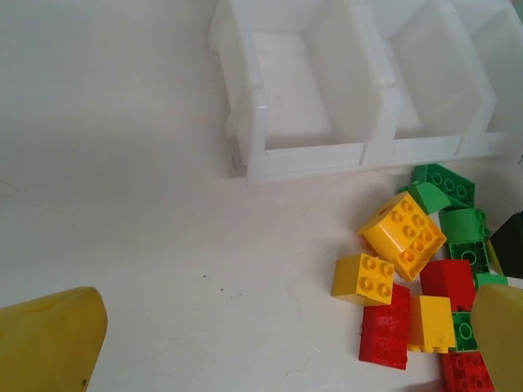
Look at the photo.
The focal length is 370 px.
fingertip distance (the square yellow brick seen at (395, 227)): 23.1 cm
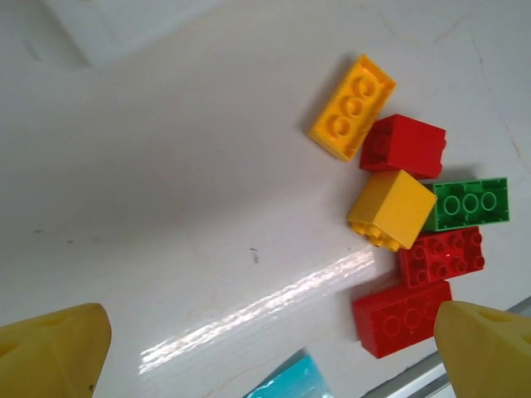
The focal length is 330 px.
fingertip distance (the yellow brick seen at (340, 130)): 14.6 cm
